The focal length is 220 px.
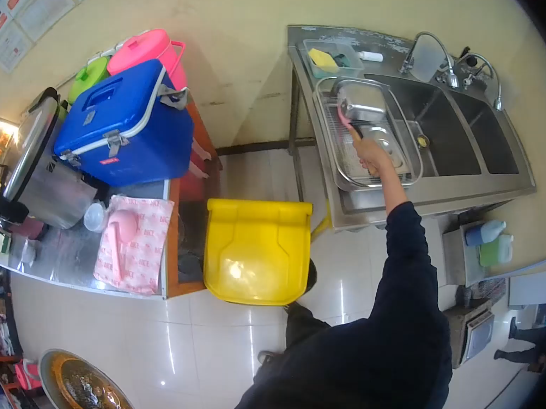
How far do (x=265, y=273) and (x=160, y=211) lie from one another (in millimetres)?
412

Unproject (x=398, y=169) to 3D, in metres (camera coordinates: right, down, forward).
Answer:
(0.355, -0.096, 0.534)

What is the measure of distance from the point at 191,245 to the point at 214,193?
1.146 ft

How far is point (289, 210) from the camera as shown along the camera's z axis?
0.81 m

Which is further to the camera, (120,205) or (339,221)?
(120,205)

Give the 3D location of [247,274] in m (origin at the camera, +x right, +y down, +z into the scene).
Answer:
(-0.086, 0.245, 0.731)

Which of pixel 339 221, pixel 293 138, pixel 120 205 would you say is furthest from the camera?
pixel 293 138

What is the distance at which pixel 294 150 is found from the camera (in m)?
1.35

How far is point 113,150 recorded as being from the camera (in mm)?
331

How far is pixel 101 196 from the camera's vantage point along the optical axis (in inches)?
24.08

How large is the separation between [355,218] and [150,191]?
1.889 ft

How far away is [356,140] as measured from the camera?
47.7cm

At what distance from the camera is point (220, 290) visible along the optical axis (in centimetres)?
73.4

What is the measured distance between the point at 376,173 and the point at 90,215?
0.80 metres

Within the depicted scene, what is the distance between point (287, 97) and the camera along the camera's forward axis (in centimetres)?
104.6

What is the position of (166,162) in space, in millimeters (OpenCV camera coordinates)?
(-265, -108, 494)

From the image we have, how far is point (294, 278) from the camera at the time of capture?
73.1 centimetres

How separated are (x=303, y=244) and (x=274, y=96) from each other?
753 millimetres

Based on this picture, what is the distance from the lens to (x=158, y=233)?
0.52 m

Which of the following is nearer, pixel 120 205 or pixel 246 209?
pixel 120 205

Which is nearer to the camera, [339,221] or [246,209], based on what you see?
[339,221]

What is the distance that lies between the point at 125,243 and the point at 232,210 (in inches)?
16.01

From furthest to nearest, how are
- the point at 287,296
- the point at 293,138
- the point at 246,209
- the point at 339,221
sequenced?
the point at 293,138 → the point at 246,209 → the point at 287,296 → the point at 339,221
